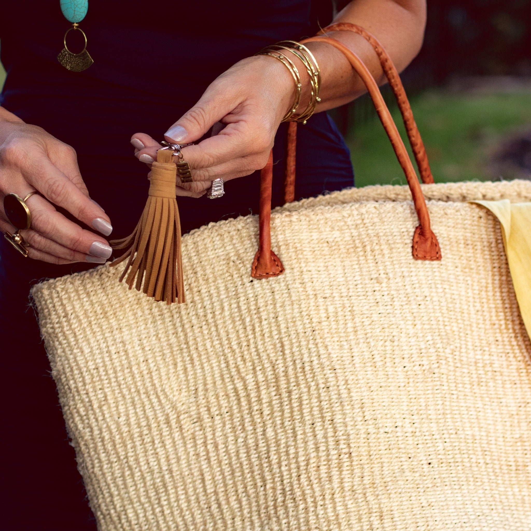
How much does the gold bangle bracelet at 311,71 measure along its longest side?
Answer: About 6.2 centimeters
